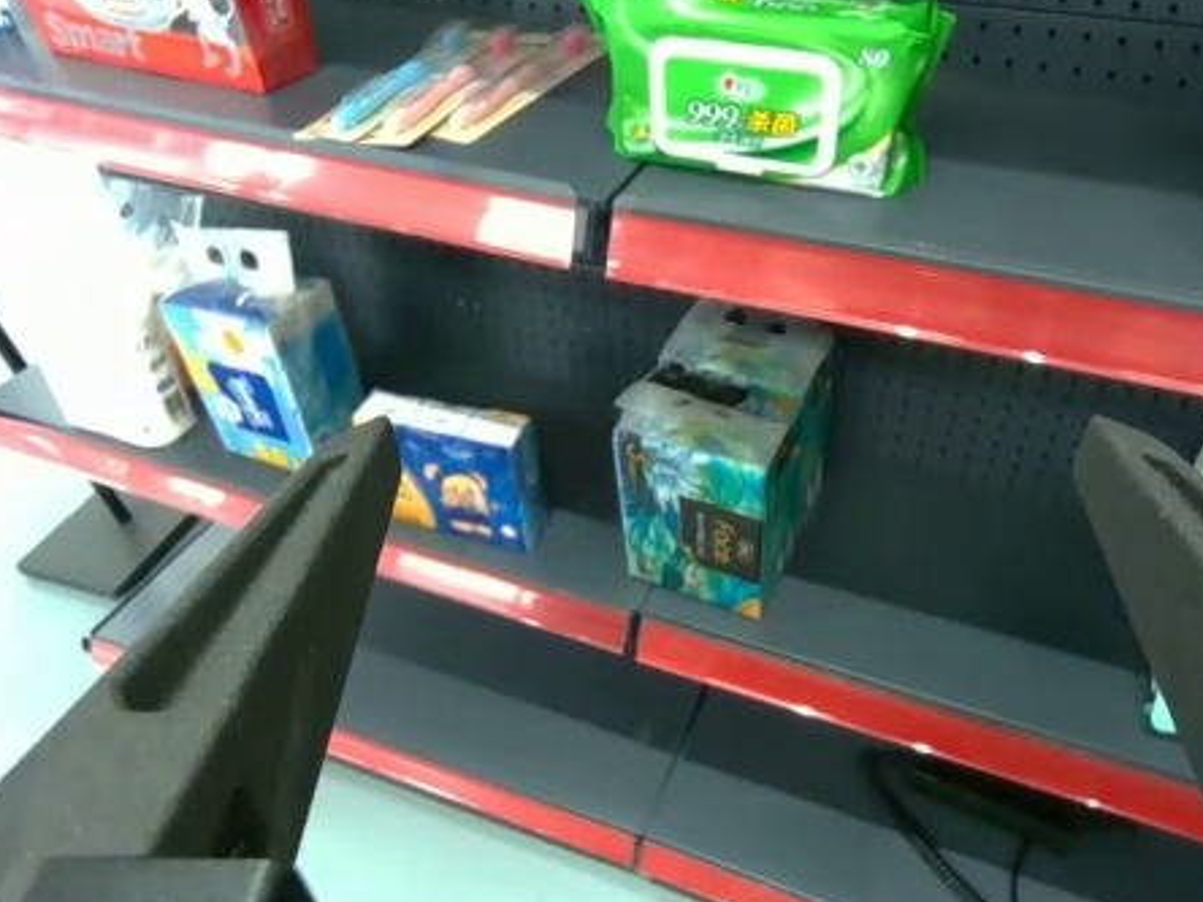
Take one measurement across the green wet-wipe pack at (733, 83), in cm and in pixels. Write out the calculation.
Real size ~ 18.1 cm
Edge pixels: (610, 75), (918, 97)
Size in the image = sqrt((918 - 610)**2 + (97 - 75)**2) = 309 px
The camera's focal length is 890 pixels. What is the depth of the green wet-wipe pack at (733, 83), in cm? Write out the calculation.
Distance = focal length * real size / size in the image = 890 * 18.1 / 309 = 52.1 cm
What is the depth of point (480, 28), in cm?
74.7
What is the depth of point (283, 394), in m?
0.821
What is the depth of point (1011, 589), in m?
0.817
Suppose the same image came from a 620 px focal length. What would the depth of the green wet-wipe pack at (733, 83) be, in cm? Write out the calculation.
Distance = focal length * real size / size in the image = 620 * 18.1 / 309 = 36.3 cm
